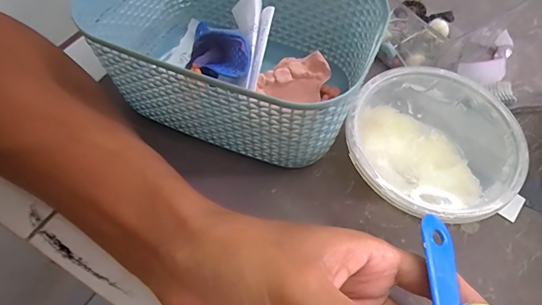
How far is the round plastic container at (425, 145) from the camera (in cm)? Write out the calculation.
Edges: (347, 145), (527, 145)
Actual size ≈ 11.5 cm
Apparent size = 527 - 347 = 180 px
Focal length ≈ 390 px
Distance = focal length * actual size / apparent size = 390 * 11.5 / 180 = 24.9 cm
